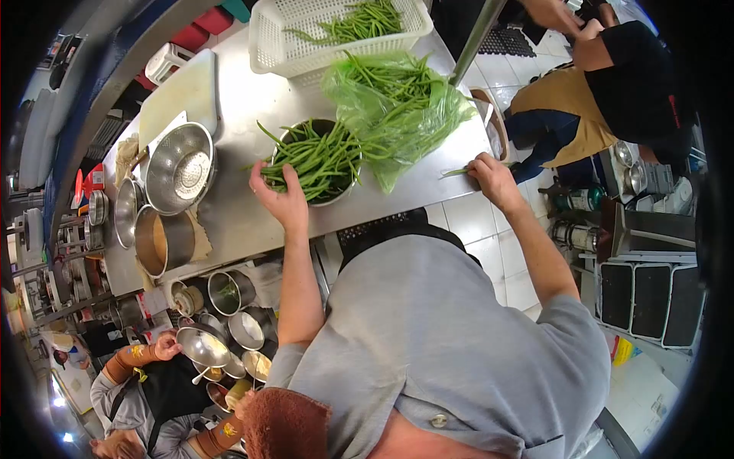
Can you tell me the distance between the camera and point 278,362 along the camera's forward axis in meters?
0.30

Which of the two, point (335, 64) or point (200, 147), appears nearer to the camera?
point (335, 64)

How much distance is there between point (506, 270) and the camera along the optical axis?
122.0 centimetres

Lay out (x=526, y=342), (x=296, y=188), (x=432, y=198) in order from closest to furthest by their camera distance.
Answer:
(x=526, y=342)
(x=296, y=188)
(x=432, y=198)

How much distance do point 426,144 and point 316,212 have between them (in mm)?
274

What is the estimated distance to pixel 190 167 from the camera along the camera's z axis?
489 mm

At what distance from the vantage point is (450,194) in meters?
0.47

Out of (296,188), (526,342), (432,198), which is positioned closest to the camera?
(526,342)

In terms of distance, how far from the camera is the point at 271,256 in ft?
2.04

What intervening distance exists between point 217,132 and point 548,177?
1.70m

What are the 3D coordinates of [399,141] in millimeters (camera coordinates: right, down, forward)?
(78, -162, 395)

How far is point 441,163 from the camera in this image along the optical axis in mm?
455

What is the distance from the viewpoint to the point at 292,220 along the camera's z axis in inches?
15.08

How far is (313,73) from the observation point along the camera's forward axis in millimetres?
455

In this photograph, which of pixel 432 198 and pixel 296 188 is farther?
pixel 432 198

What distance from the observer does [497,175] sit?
1.258 ft

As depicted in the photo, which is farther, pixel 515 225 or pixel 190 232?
pixel 190 232

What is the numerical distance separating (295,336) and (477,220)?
1241 mm

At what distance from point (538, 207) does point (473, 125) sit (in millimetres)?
1132

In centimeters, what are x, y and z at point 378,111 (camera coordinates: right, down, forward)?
(4.5, -24.2, 42.7)

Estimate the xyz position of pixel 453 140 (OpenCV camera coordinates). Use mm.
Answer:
(211, -198, 451)

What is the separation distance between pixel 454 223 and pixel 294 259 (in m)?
1.12

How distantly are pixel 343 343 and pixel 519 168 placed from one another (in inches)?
47.64
